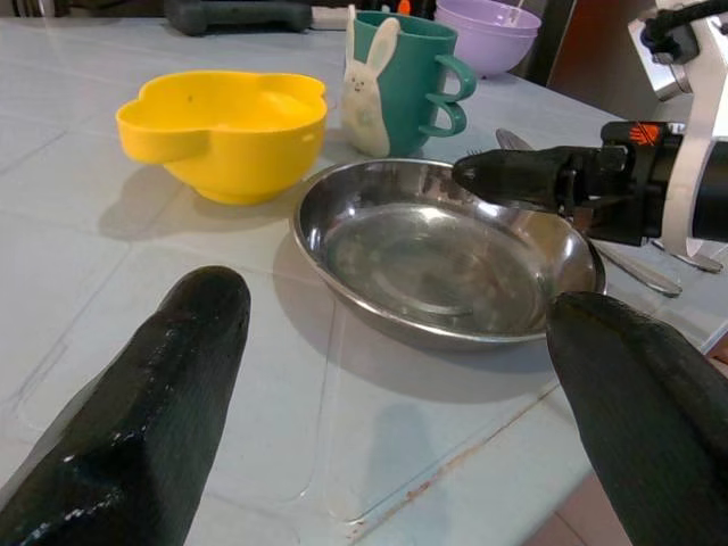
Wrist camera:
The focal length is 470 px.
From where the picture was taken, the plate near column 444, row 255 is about 27.0 centimeters away.
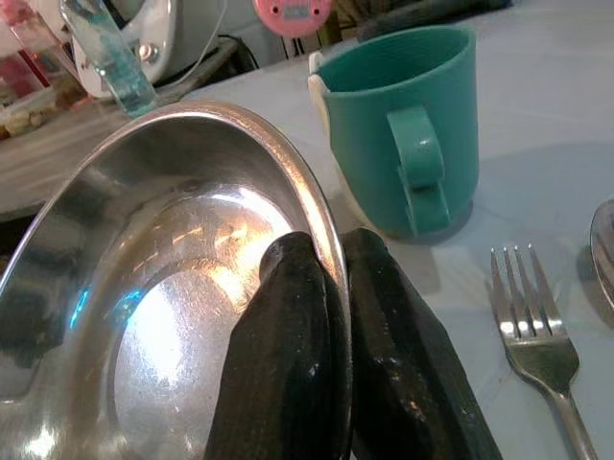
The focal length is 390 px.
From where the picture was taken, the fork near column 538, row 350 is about 13.7 centimeters away.
